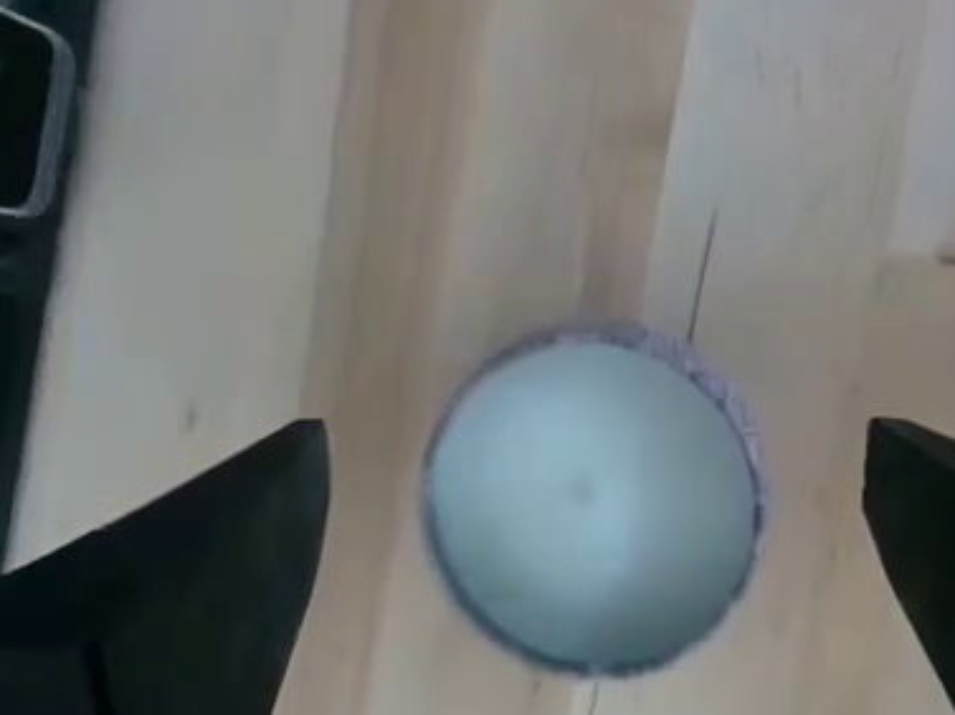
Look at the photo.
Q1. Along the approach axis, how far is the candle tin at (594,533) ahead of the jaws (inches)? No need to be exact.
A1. 1 inch

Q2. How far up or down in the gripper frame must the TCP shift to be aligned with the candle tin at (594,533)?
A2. down by 1.1 inches

